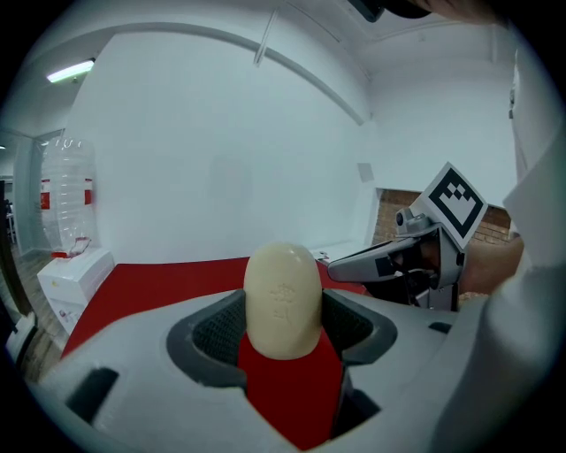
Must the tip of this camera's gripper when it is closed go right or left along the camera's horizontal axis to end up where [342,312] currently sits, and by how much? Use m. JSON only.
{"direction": "right", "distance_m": 0.025}

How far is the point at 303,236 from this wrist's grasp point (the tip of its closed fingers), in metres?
0.922

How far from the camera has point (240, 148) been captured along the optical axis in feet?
2.035

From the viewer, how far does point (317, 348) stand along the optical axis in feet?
0.932

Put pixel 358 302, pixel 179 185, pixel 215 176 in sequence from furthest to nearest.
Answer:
1. pixel 215 176
2. pixel 179 185
3. pixel 358 302

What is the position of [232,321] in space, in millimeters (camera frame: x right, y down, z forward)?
(-29, 54, 64)

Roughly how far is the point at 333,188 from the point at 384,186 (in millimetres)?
641

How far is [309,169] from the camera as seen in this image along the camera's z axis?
90.3 cm

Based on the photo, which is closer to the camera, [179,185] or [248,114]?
[179,185]

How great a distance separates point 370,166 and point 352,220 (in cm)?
61.8

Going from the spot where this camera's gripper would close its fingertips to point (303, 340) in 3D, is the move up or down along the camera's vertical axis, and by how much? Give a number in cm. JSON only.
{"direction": "down", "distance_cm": 2.3}

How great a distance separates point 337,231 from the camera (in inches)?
50.02

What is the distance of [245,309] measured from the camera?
81 mm

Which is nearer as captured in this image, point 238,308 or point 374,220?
point 238,308

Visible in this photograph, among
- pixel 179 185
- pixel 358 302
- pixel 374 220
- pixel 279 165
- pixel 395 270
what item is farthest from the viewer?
pixel 374 220

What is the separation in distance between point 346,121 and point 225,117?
1.141 metres

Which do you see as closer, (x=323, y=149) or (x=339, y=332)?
(x=339, y=332)

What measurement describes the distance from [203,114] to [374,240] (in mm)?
1923

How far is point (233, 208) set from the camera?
2.223 feet

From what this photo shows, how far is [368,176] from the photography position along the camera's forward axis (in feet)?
4.124

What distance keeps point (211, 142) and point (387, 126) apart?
68.95 inches

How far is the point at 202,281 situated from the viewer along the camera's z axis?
0.491m

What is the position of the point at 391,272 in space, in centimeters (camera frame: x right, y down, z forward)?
(10.5, 4.5, 10.6)

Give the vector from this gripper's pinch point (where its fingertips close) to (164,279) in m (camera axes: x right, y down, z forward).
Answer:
(-0.506, 0.167, 0.321)

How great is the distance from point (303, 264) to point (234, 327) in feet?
0.193

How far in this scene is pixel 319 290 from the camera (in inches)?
3.42

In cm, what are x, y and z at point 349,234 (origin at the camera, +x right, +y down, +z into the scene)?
(76.0, 9.3, 143.5)
